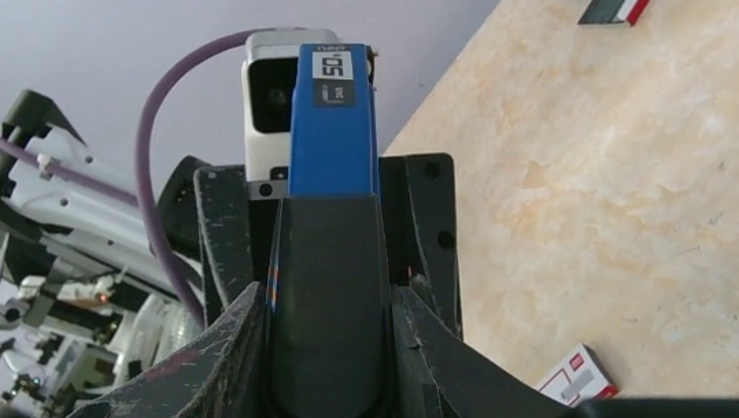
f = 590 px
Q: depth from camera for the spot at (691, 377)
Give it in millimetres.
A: 335 millimetres
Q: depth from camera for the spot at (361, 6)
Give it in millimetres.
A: 807 millimetres
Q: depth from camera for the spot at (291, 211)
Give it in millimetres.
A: 142 millimetres
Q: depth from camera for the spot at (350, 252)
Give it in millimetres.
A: 135 millimetres
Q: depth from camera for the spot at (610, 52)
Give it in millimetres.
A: 538 millimetres
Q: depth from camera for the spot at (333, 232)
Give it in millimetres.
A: 138 millimetres
